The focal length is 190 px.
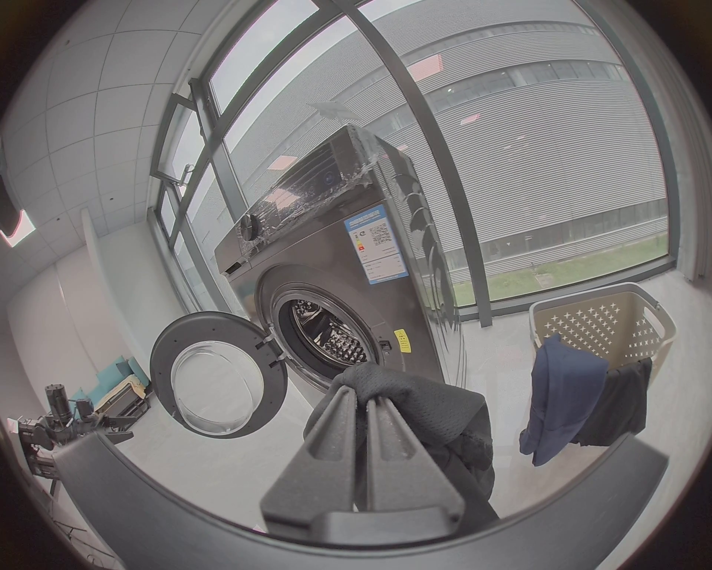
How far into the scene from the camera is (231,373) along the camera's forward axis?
485 millimetres

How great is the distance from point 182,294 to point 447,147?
4.317m

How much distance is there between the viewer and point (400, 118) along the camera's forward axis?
739 millimetres

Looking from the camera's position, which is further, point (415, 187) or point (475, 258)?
point (475, 258)

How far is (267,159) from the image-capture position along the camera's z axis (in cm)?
117.3

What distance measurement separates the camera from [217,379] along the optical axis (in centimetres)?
46.8

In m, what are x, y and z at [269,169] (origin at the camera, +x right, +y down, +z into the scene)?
(-0.639, -0.841, 1.203)

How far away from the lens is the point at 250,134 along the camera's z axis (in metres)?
1.130

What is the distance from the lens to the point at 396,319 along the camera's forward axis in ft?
1.048

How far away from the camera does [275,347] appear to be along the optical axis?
57.6 centimetres

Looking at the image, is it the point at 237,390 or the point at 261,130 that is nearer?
the point at 237,390

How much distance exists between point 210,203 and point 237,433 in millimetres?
2156

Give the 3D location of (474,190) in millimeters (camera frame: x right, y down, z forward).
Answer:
(556, -444, 770)

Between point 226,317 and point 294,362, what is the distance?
0.862 feet

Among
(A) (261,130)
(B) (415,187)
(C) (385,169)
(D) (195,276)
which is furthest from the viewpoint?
(D) (195,276)

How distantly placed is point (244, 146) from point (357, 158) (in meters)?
1.619

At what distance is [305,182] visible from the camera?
0.278 m

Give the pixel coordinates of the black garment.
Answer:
(422, 412)
